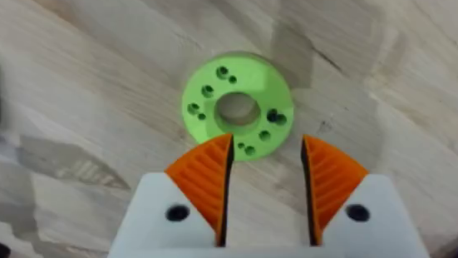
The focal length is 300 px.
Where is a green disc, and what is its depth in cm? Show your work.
Location: (237, 73)
Endpoints: (188, 80), (290, 128)
Size in the image = sqrt((290 - 188)**2 + (128 - 80)**2) = 113 px
Real size ~ 8.7 cm
Distance = focal length * real size / size in the image = 300 * 8.7 / 113 = 23.1 cm
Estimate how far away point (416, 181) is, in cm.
28.3
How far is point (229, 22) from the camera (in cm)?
22.4
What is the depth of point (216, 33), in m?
0.228
